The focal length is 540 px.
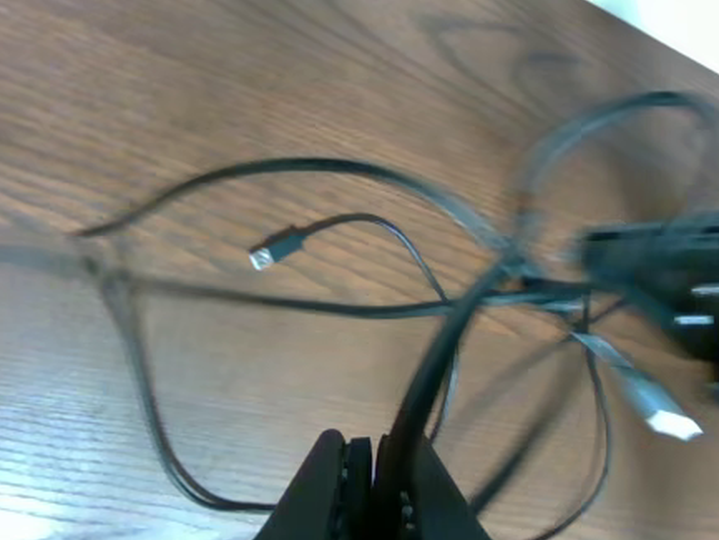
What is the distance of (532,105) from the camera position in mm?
512

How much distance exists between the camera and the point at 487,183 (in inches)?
19.19

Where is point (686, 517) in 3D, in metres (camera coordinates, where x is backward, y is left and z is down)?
(-0.565, -0.351, 0.266)

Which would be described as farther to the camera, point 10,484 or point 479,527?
point 10,484

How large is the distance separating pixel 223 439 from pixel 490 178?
0.315 metres

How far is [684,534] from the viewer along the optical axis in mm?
563

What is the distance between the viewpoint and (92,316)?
36.3cm

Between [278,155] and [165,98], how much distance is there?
3.48 inches

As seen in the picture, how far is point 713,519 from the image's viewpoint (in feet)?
1.904

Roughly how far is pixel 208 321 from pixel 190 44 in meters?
0.202

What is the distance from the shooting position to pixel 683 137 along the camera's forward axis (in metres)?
0.590

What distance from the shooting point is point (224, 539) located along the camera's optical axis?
389 mm

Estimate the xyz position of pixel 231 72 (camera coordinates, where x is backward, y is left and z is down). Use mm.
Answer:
(-405, 96, -148)

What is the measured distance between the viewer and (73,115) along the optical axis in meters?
0.364

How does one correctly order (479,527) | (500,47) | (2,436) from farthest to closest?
(500,47) > (2,436) > (479,527)

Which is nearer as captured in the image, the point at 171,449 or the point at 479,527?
the point at 479,527

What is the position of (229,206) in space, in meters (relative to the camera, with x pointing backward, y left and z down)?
(-0.401, 0.095, -0.047)

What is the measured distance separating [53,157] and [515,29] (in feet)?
1.349

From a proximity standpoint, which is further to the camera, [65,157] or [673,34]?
[673,34]

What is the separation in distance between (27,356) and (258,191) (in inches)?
7.41

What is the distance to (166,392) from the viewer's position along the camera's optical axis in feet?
1.242

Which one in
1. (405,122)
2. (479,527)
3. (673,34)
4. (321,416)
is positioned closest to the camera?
(479,527)

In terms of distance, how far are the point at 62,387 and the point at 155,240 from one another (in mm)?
113
